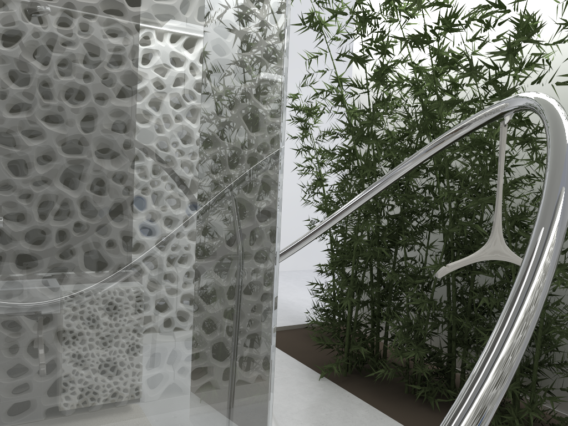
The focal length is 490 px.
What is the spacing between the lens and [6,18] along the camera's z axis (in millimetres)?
1239

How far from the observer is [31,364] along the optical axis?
4.32 feet

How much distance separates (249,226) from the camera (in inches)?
63.7

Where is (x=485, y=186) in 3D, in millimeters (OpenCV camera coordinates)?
(1403, -187, 3422)

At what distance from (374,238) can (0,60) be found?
3.53 metres

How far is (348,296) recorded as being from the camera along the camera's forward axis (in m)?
4.06

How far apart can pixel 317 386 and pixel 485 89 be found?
103 inches

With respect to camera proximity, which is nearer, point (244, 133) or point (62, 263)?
point (62, 263)

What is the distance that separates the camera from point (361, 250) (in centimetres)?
453

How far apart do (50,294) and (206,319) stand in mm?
466

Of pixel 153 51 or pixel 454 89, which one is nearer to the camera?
pixel 153 51

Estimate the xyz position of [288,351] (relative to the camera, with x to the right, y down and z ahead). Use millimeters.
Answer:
(43, 1424, 5041)

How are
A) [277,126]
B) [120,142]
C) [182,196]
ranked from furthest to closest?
[277,126], [182,196], [120,142]

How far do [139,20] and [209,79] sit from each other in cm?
26

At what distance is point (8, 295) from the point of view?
1.28 metres

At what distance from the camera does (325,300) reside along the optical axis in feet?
14.9

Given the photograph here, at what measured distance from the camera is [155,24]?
4.67 ft

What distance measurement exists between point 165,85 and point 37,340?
0.79 m

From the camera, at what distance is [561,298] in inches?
135

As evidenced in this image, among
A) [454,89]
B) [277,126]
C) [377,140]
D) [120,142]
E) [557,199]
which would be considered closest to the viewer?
[557,199]

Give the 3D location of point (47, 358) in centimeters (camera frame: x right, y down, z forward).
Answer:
(-64, 39, 134)

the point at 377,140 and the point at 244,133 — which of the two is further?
the point at 377,140

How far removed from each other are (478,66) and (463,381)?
2.45 m
